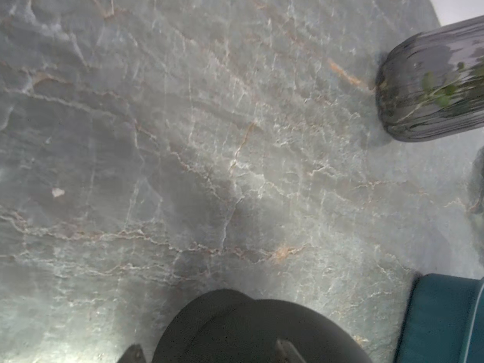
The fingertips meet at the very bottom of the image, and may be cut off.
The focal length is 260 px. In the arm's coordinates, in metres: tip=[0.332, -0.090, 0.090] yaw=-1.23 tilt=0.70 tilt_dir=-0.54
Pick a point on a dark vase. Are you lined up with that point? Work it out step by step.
Dark vase: pixel (477, 73)
Where the gripper would land, going straight down: (136, 295)
Error right in the image ≈ 0.273 m
Error up in the image ≈ 0.156 m
Image right, in the arm's axes = (cos(yaw), sin(yaw)) = (cos(-1.23), sin(-1.23)) = (0.334, -0.942)
Image up, in the arm's axes = (-sin(yaw), cos(yaw)) = (0.942, 0.334)
Move = error right × image right + error up × image up = 0.273 × (0.334, -0.942) + 0.156 × (0.942, 0.334) = (0.238, -0.205) m
Goal = tip + move = (0.332, -0.090) + (0.238, -0.205) = (0.570, -0.295) m
Length of the move = √(0.238² + (-0.205)²) = 0.314 m
Lined up (within 0.02 m)? 0.314 ≥ 0.02, so no
